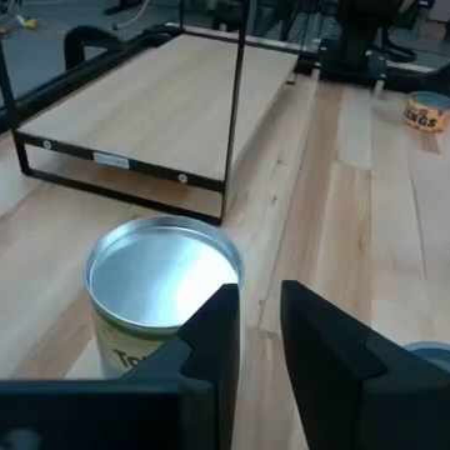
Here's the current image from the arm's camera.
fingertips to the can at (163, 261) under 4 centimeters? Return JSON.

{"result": false}

